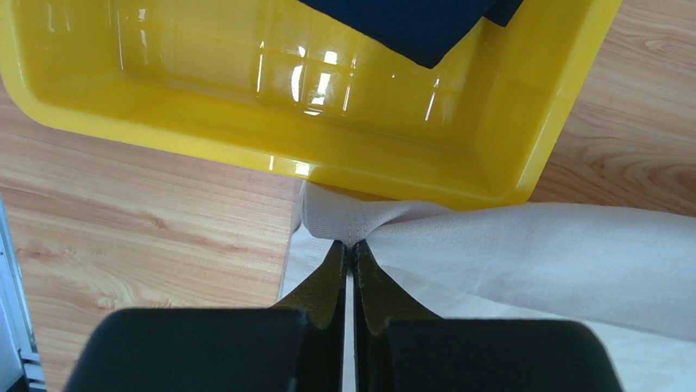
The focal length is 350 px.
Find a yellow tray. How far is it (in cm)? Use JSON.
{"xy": [240, 82], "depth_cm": 21.1}
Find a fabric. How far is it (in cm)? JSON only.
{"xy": [590, 264], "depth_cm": 19.1}
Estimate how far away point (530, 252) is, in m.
0.18
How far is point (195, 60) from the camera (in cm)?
20.7
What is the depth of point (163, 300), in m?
0.29
